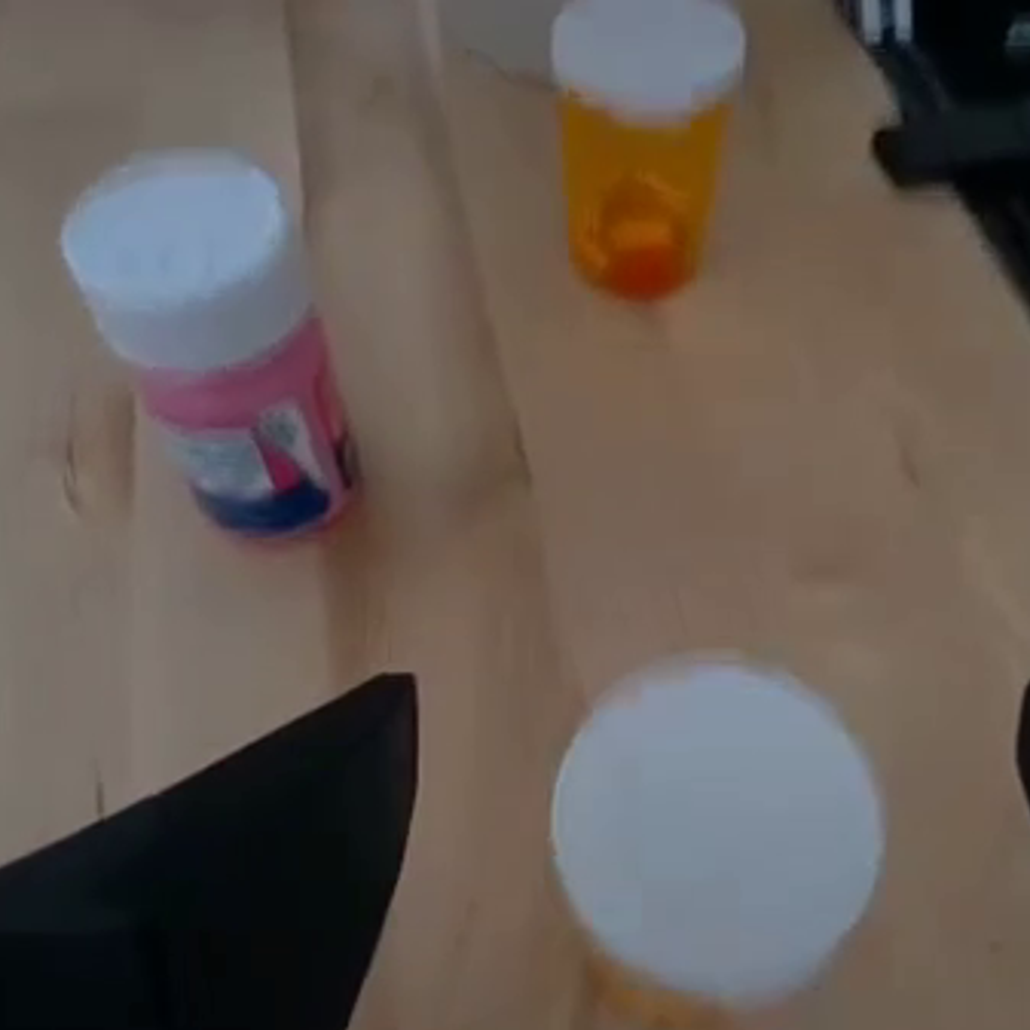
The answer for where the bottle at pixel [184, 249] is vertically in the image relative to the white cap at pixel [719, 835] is up.
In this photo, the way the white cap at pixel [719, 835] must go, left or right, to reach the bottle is left.
